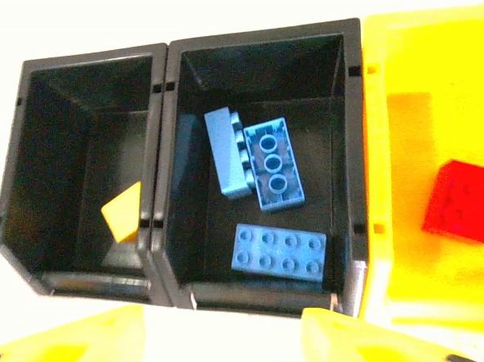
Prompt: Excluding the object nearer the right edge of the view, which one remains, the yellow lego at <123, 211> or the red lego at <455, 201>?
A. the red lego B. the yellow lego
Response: B

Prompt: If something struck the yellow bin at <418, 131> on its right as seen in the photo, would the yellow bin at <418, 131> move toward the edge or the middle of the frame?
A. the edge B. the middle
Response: B

